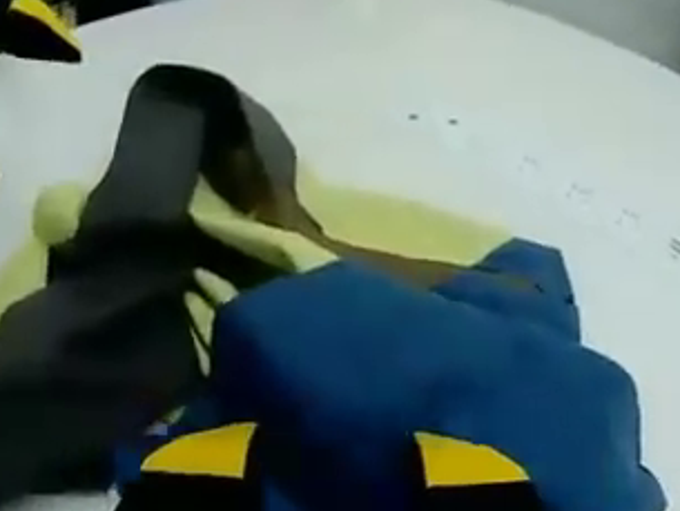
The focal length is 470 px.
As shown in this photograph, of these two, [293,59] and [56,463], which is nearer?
[56,463]

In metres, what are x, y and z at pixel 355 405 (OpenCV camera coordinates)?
(0.004, 0.041, 0.124)

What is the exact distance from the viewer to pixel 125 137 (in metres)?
0.211

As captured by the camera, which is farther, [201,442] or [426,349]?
[426,349]

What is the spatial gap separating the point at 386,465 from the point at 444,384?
0.088ft

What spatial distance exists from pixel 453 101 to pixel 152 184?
29.0cm

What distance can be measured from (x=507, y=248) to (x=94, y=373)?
20.1 centimetres

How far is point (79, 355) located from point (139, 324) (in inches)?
1.12

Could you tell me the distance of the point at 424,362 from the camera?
12.7 cm

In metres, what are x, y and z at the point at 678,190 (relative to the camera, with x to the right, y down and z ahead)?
(0.291, -0.049, 0.327)

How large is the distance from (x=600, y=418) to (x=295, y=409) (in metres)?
0.089

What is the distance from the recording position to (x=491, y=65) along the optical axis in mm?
480

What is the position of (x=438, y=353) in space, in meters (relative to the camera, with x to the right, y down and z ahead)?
(0.027, 0.028, 0.129)

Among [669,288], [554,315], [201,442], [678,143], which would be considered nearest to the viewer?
[201,442]

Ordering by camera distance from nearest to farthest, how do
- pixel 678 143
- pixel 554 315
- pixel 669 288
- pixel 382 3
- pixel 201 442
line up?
pixel 201 442 → pixel 554 315 → pixel 669 288 → pixel 678 143 → pixel 382 3

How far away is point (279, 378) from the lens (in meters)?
0.133

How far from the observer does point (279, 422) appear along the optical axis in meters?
0.134

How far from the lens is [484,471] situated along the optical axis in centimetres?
9.2

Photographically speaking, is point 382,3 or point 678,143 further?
point 382,3

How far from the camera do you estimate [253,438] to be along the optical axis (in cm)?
10.6

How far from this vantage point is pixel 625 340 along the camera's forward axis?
211 millimetres

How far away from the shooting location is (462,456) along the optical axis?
99 mm

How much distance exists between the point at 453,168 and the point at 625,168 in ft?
0.545
